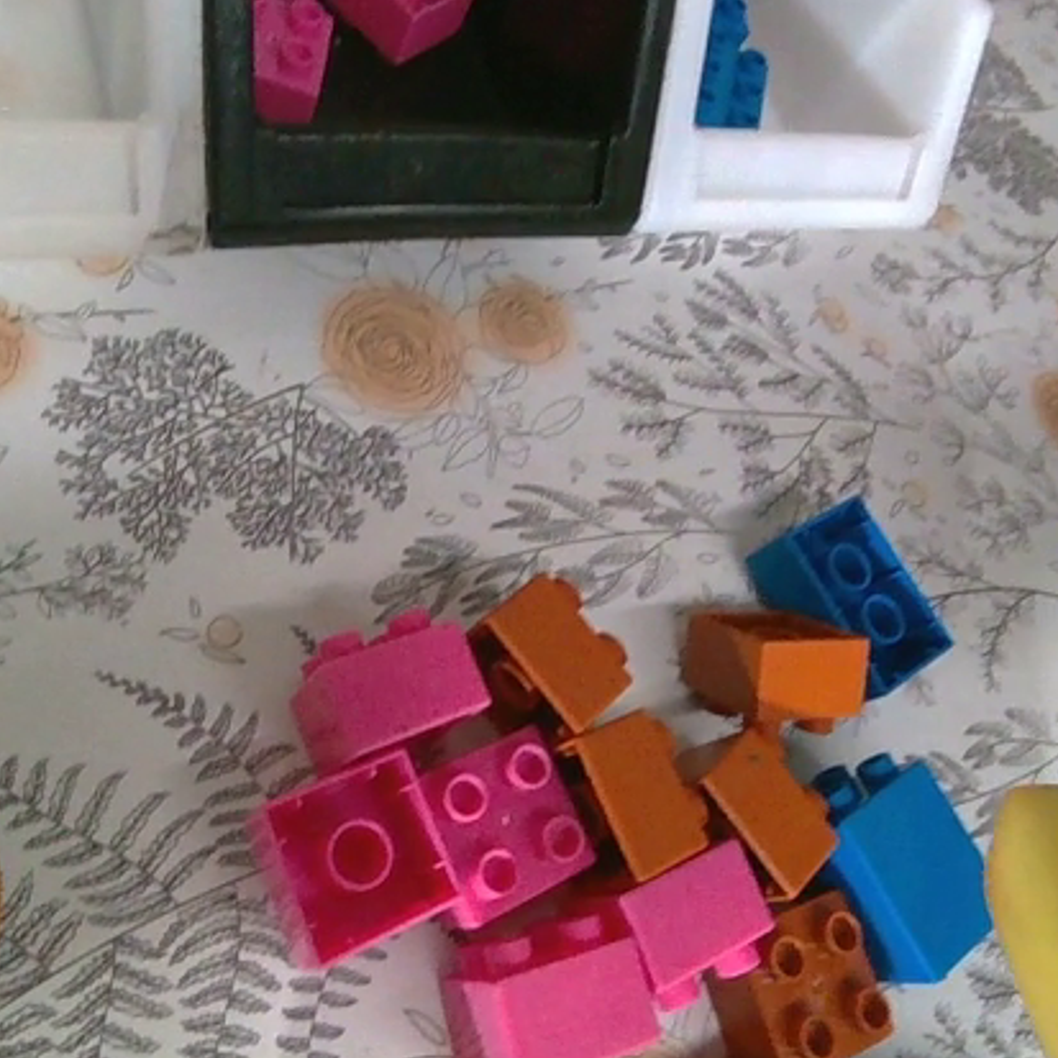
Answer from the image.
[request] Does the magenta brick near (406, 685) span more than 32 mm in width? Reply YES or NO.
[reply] NO
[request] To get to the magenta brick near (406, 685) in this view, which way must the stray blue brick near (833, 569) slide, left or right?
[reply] left
